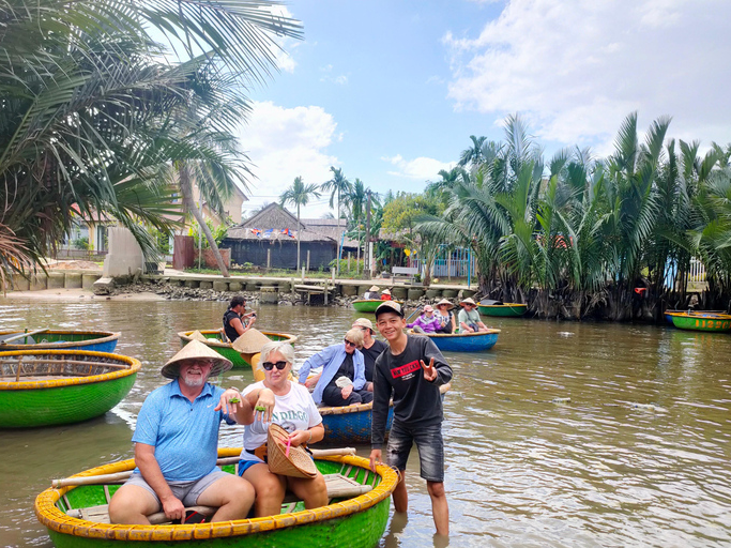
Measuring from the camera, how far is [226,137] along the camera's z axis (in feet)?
30.0

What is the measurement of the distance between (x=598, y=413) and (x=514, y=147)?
17.6 meters

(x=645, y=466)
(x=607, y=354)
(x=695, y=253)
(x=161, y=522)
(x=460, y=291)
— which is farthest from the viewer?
(x=460, y=291)

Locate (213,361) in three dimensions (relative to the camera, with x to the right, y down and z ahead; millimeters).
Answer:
(-965, 553, 3859)

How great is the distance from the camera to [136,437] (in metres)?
3.51

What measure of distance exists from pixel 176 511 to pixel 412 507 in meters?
2.28

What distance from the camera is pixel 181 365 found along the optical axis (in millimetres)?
3692

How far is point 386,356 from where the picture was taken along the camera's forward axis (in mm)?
4298

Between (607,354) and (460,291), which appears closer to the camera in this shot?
(607,354)

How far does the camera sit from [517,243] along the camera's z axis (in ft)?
71.1

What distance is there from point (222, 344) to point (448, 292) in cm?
1816

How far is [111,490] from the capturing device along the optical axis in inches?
164

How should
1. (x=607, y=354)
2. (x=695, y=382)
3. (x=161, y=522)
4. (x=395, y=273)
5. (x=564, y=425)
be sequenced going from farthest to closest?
(x=395, y=273) > (x=607, y=354) > (x=695, y=382) > (x=564, y=425) > (x=161, y=522)

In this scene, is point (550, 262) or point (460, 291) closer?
point (550, 262)

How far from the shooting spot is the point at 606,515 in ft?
16.5

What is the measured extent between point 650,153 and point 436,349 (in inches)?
774

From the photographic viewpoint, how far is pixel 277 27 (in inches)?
199

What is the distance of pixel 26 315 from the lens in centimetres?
1997

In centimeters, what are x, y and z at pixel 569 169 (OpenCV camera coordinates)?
(763, -390, 2277)

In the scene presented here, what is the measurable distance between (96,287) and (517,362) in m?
21.7

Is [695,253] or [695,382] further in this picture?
[695,253]

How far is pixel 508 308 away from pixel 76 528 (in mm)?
20143

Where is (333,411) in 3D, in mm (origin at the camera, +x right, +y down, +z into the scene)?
(-324, 1387, 6139)
